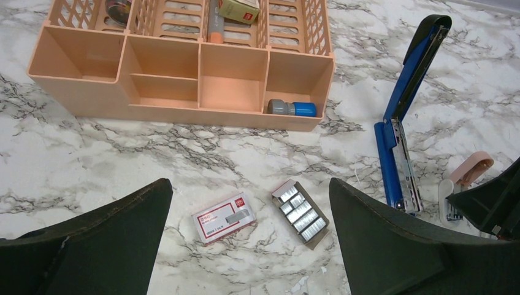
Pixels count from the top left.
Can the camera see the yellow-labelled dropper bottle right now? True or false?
False.
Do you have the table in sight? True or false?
True.
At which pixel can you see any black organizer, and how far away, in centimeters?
Not found.
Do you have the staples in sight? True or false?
True.
